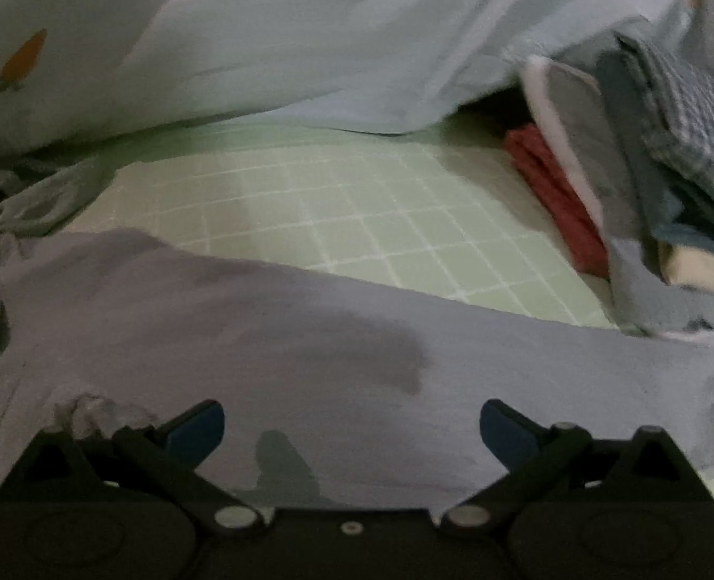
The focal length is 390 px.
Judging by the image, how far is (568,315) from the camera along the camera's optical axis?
0.26 metres

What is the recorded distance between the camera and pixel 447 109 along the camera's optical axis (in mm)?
396

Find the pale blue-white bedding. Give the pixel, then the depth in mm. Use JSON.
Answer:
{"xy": [294, 31], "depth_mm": 289}

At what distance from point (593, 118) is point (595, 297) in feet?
0.55

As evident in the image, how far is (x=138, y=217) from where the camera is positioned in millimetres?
276

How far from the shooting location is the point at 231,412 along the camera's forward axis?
0.18 metres

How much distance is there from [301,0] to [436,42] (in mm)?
137

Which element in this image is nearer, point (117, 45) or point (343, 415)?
point (343, 415)

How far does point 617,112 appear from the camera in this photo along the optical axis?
10.66 inches

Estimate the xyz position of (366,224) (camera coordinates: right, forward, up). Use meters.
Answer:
(0.007, 0.298, 0.049)

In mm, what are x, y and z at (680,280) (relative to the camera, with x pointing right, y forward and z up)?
(241, 227, 10)

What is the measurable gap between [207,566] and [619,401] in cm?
25.9

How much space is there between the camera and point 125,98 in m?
0.30

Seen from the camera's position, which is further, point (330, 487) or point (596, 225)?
point (596, 225)

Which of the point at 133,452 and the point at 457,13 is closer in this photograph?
the point at 133,452

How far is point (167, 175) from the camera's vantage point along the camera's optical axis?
318mm

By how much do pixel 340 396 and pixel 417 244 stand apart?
137 millimetres

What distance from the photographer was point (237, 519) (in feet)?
0.17
